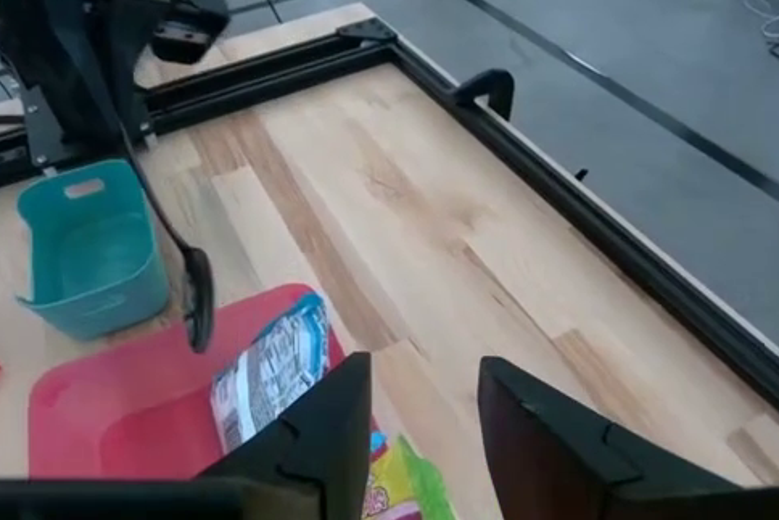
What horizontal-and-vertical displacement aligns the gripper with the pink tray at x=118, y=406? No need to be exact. Roughly 8 inches left and 6 inches down.
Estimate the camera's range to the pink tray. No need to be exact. Approximately 14 inches.
